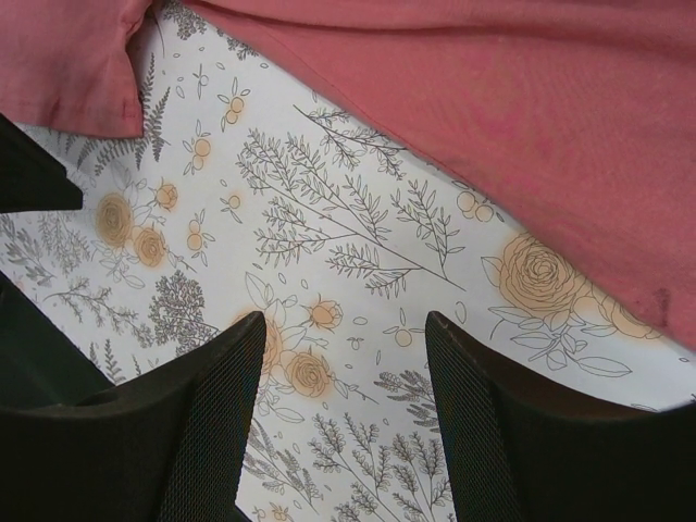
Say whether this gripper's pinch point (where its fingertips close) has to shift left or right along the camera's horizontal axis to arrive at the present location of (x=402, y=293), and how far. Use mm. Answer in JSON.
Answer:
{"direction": "right", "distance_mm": 30}

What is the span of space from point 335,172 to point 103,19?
8.30 inches

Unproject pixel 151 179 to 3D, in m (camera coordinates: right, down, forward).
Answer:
(-0.136, -0.059, 0.293)

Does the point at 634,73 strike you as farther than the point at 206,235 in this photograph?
No

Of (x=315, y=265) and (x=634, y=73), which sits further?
(x=315, y=265)

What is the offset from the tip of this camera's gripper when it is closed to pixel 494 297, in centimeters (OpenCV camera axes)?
(7.1, -0.4, 5.5)

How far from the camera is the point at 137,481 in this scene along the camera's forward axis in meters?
0.062

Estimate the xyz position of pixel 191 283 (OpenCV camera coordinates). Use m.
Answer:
(-0.104, 0.012, 0.284)

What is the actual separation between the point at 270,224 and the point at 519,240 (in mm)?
139

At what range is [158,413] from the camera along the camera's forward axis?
0.219 feet

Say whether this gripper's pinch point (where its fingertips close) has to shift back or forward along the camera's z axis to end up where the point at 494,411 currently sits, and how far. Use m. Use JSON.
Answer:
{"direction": "back", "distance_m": 0.071}

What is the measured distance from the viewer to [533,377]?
0.088 metres

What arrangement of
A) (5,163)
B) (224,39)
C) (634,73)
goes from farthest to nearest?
(224,39) > (5,163) > (634,73)

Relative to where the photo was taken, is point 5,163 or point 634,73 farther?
point 5,163

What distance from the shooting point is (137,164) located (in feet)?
0.975

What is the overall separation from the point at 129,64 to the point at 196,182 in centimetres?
9.4

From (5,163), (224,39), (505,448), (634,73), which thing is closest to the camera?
(505,448)

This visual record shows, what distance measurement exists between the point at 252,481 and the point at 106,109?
0.908 feet

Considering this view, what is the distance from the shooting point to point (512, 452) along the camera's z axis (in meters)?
0.069

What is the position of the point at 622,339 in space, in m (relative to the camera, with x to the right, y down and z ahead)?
(0.119, 0.032, 0.183)

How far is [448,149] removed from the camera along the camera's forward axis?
20.6 centimetres

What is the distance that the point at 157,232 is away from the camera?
294 millimetres

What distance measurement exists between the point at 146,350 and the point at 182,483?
26.1 cm

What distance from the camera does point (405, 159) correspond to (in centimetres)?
21.7

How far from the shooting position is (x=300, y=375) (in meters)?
0.254

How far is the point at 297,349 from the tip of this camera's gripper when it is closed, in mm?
113

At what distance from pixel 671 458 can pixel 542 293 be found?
0.166 metres
